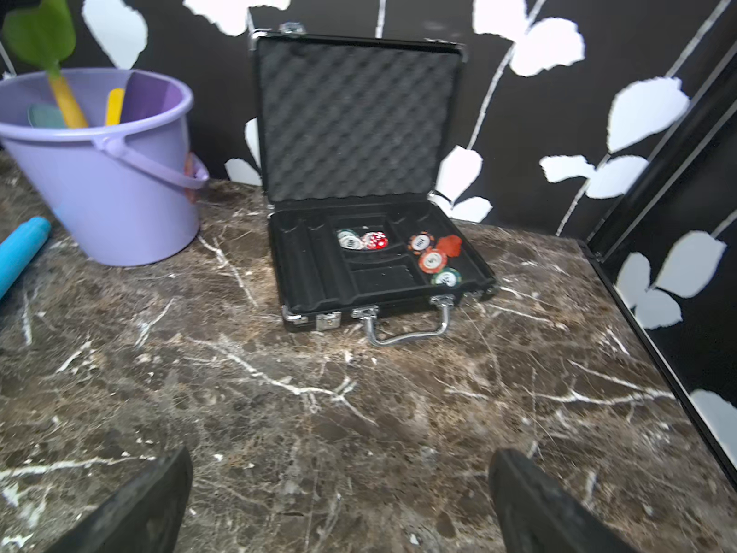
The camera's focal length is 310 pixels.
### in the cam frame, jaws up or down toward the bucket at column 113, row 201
up

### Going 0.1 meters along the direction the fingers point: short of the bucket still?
Yes.

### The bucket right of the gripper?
No.

